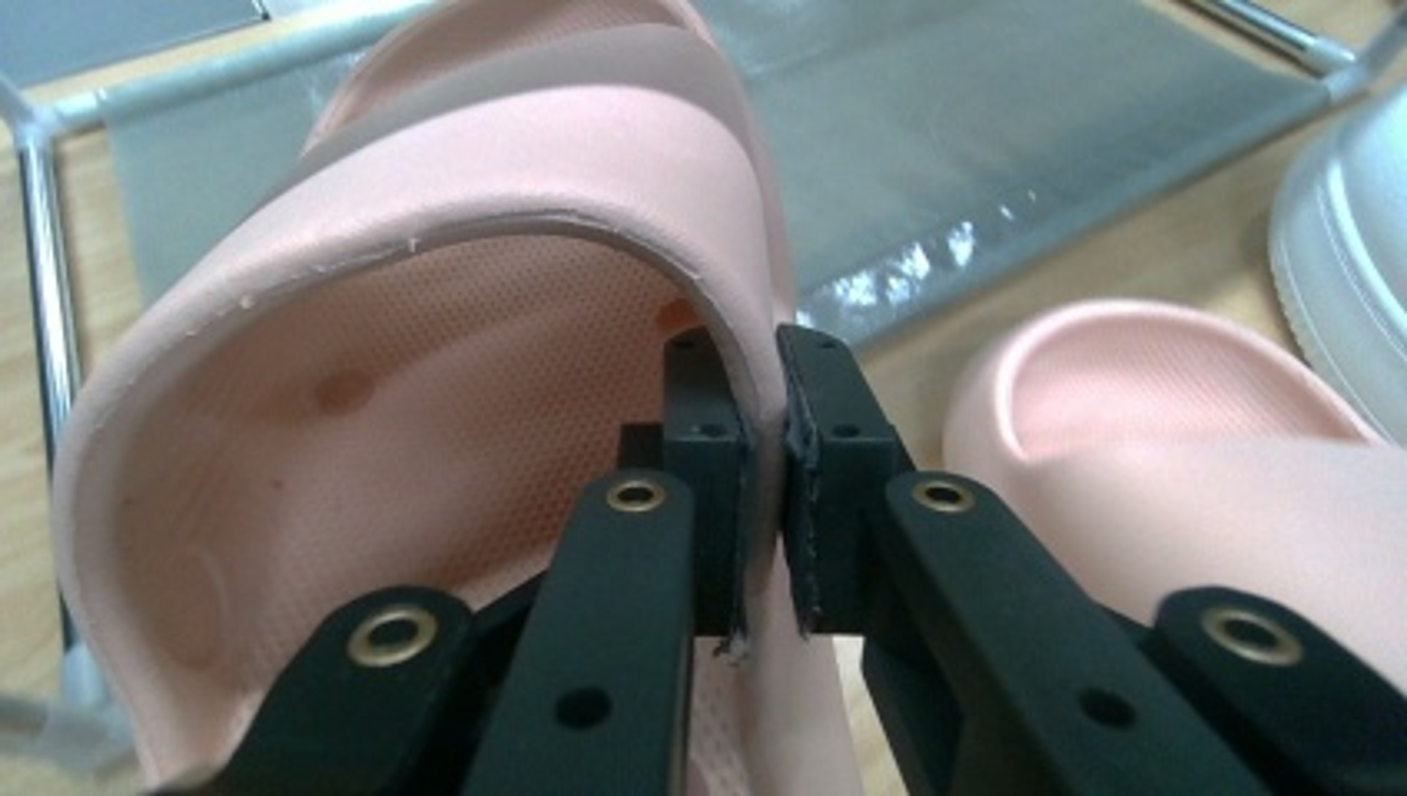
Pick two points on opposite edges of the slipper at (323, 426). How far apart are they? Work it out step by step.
Actual span ≈ 8.6 cm
Opposite edges: (64, 438), (783, 405)
Apparent span = √((783 - 64)² + (438 - 405)²) = 720 px
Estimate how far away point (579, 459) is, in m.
0.153
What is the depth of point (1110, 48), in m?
0.312
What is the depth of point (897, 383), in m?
0.220
